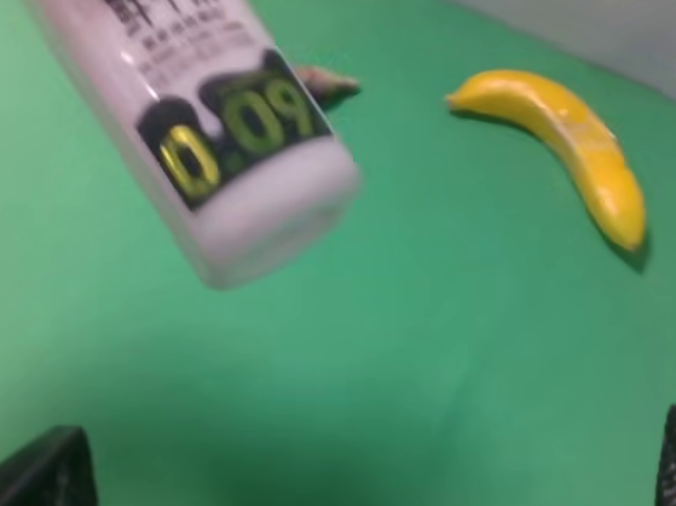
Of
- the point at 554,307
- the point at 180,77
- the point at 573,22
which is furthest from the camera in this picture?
the point at 573,22

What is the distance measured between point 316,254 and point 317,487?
0.158 meters

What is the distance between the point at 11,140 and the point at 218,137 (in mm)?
441

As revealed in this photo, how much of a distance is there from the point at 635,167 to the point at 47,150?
16.89 inches

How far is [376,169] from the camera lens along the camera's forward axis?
0.537 meters

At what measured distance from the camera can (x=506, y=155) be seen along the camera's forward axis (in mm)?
541

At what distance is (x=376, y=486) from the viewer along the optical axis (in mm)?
386

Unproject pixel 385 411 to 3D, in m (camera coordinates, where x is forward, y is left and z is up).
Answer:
(0.413, -0.027, -0.089)

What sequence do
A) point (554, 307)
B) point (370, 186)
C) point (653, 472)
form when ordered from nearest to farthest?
point (653, 472)
point (554, 307)
point (370, 186)

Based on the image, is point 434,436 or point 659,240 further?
point 659,240

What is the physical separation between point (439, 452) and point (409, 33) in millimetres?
384

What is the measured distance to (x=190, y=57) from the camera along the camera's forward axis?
188 mm

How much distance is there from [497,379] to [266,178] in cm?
27.9

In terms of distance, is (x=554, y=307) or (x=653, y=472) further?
(x=554, y=307)

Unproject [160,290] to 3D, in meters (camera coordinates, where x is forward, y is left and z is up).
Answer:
(0.473, 0.113, -0.024)

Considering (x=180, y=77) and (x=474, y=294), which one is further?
(x=474, y=294)

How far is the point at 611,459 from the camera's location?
391 millimetres

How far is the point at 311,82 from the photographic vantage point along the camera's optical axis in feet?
1.884

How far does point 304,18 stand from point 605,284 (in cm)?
35.7

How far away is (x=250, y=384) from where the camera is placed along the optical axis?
0.427 metres

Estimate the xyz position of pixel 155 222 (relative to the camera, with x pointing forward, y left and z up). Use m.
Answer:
(0.510, 0.125, 0.021)

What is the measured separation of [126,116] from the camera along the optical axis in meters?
0.189

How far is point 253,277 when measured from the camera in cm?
20.9
